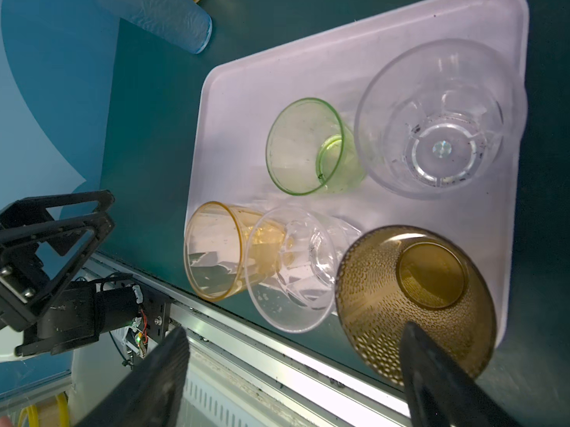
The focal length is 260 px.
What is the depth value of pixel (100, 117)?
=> approximately 26.0 in
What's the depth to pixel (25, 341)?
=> approximately 13.7 in
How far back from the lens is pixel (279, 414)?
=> approximately 11.9 in
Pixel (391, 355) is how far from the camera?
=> approximately 6.2 in
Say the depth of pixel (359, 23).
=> approximately 9.7 in
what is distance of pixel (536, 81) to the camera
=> approximately 7.0 in
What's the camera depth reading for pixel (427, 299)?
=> approximately 8.4 in
